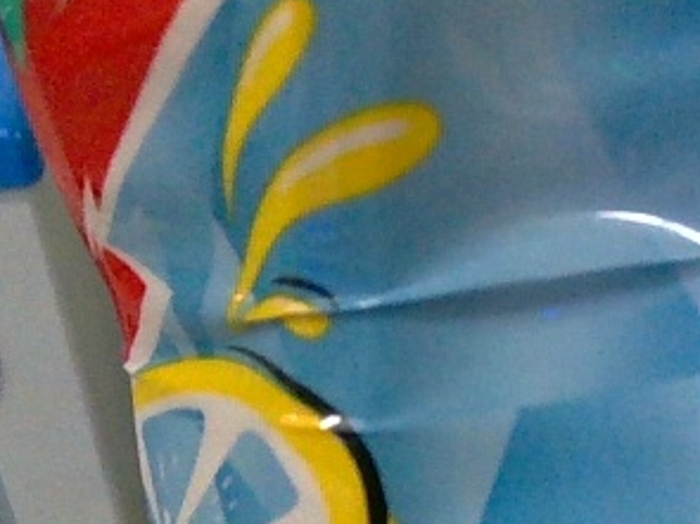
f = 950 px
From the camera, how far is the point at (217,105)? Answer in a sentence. The z-distance from the camera to the point at (217,105) is 6.5 cm.
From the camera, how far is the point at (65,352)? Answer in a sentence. The z-distance from the camera to the point at (65,352) is 38.5 cm.
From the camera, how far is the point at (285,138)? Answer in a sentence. The z-distance from the camera to the point at (285,138) is 6.4 cm.
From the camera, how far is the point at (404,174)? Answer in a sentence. The z-distance from the camera to the point at (404,174) is 6.3 cm.
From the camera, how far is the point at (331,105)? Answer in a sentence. The z-distance from the camera to the point at (331,105) is 6.3 cm.
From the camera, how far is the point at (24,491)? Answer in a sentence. The z-distance from the camera to the point at (24,491) is 41.1 cm.
